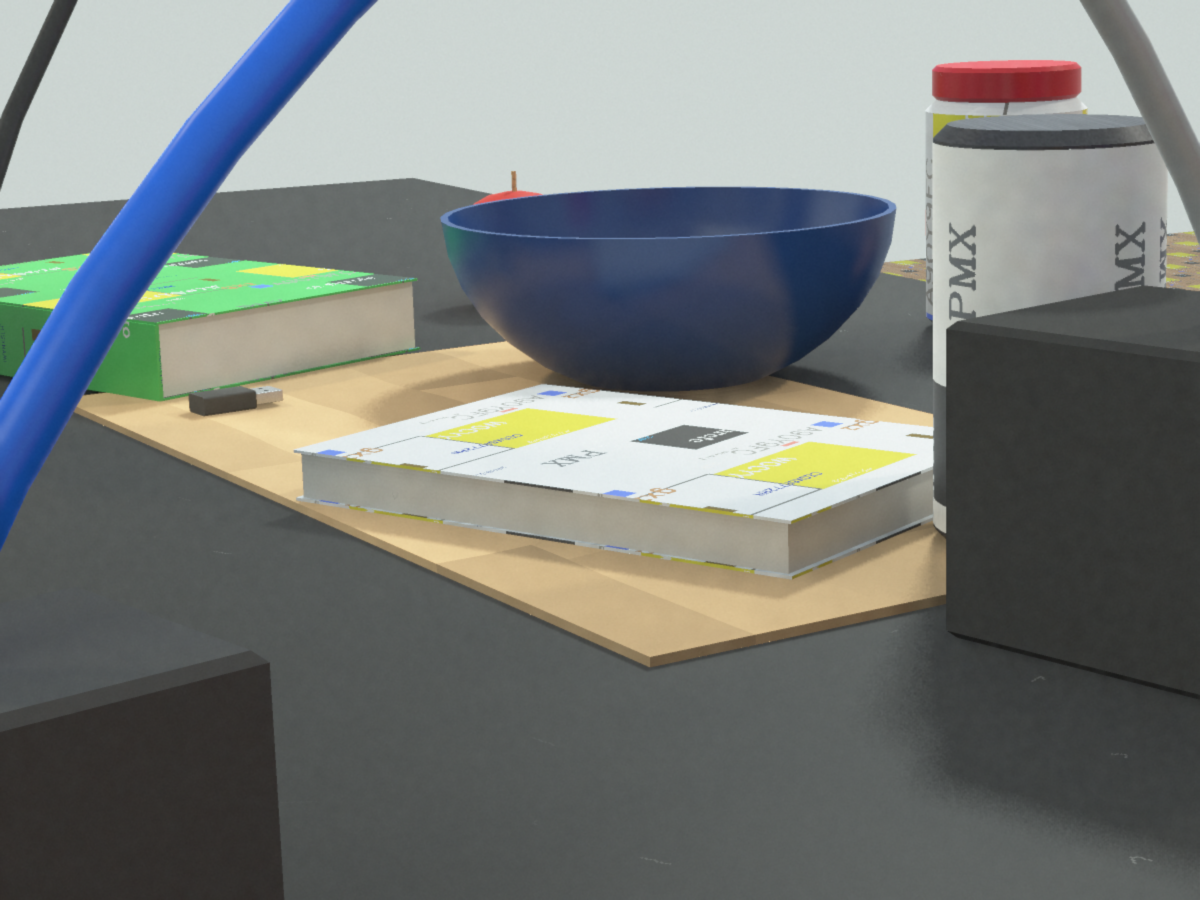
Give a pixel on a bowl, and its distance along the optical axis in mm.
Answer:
[670, 284], 893 mm

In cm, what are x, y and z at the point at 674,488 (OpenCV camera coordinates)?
(2.2, 1.1, 70.9)

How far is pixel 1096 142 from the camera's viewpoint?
0.651 meters

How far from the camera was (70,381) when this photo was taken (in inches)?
14.54

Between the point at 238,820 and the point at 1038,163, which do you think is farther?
the point at 1038,163

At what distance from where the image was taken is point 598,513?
709 millimetres

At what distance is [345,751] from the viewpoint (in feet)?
1.792

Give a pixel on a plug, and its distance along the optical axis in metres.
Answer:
[232,399], 0.934 metres

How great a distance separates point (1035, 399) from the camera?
58.4cm

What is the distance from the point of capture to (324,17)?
393mm

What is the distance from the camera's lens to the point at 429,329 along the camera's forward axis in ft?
3.740

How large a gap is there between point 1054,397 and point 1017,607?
0.184ft

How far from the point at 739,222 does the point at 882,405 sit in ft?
0.576

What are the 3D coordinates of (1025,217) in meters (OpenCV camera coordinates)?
(0.117, -0.064, 0.656)

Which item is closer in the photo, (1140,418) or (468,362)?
(1140,418)

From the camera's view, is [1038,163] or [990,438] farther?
[1038,163]

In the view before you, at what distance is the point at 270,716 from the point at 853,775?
0.187 meters

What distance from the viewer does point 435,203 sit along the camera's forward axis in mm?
1691

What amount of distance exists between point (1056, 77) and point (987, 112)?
3.4cm
